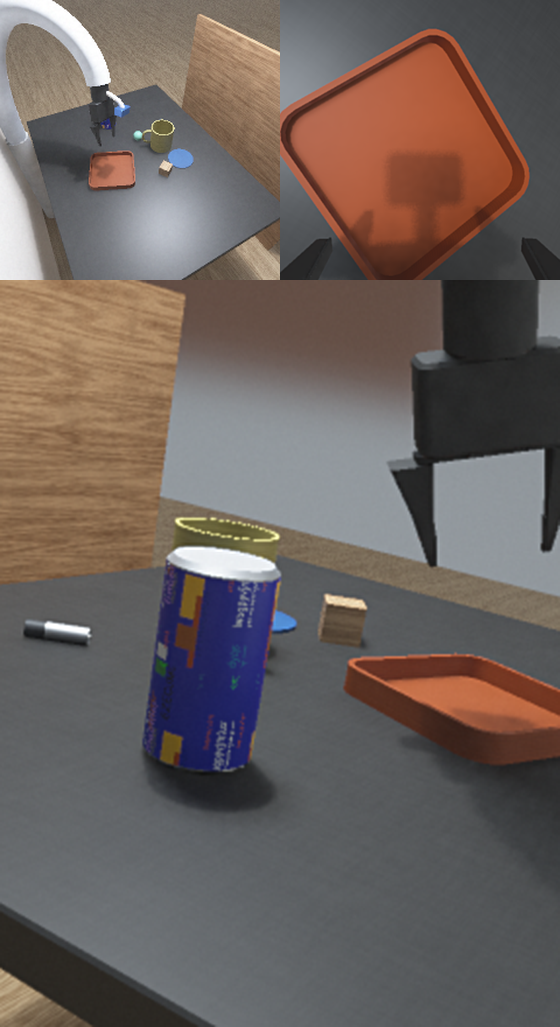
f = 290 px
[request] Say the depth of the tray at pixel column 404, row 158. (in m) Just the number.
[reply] 0.24
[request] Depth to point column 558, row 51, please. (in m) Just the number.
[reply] 0.28
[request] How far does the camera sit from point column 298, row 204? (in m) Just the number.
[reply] 0.22
